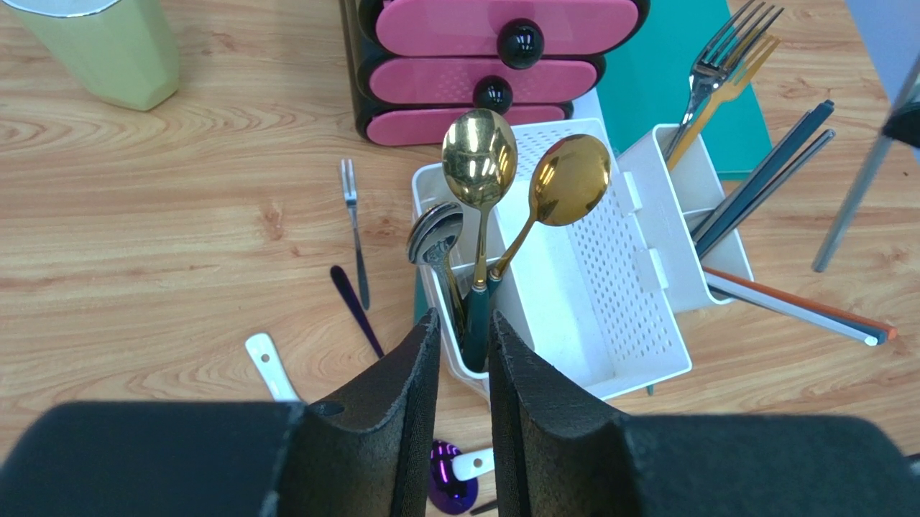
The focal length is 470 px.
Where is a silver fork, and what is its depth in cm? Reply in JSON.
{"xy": [349, 191], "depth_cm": 40.2}
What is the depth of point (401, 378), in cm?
9.0
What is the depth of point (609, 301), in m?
0.396
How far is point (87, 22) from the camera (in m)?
0.283
